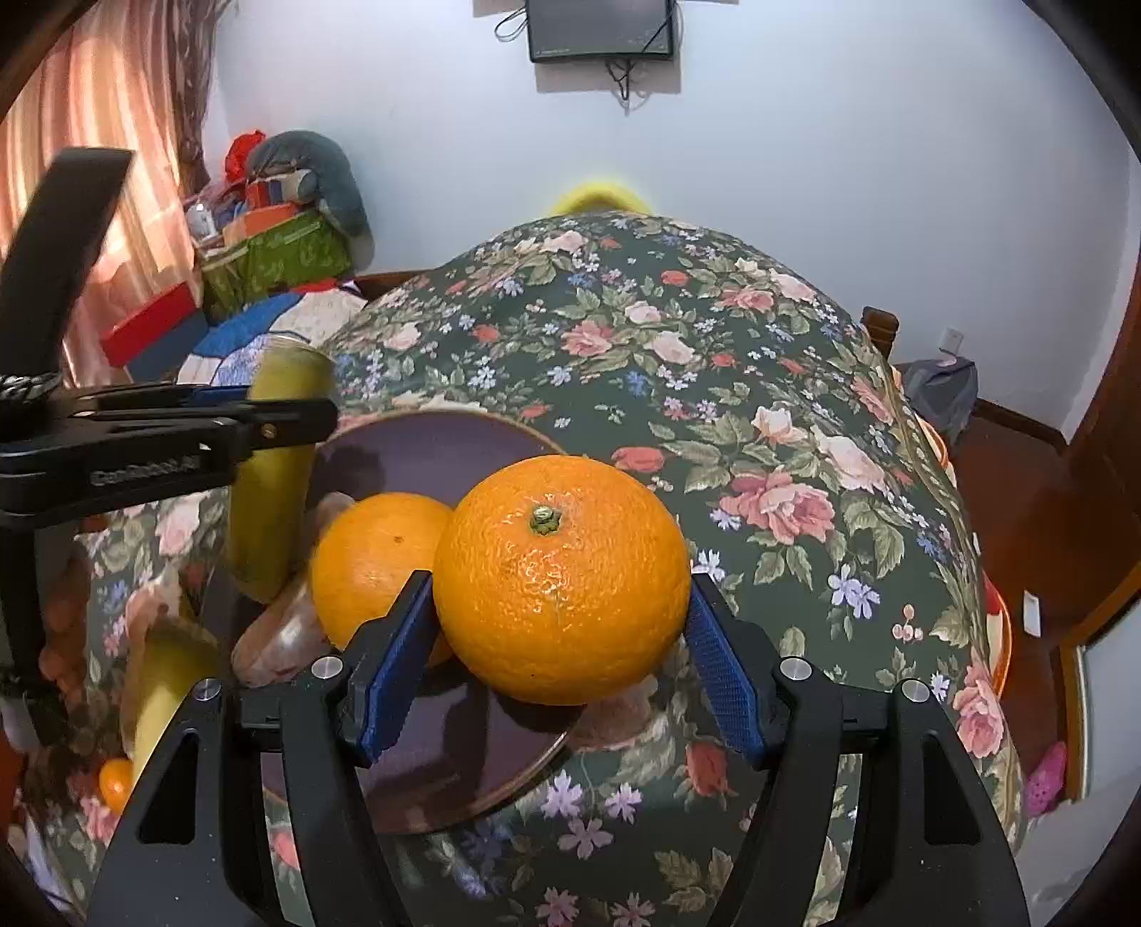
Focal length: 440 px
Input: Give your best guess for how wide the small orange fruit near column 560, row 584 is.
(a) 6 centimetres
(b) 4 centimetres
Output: (a)
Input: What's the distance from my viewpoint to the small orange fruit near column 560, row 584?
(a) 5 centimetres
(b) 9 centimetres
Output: (b)
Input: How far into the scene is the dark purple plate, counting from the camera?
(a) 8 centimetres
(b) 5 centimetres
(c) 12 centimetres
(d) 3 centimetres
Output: (c)
